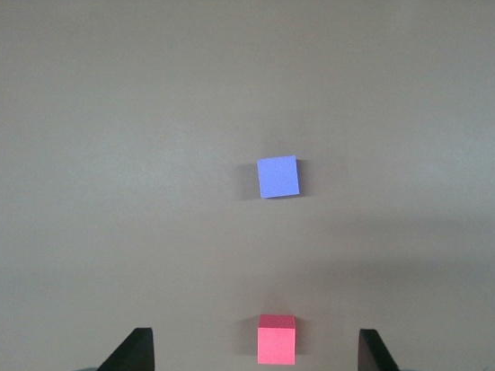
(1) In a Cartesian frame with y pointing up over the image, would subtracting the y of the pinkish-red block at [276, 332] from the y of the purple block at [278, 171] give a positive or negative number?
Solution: Positive.
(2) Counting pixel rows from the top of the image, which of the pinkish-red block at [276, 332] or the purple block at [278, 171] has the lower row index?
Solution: The purple block.
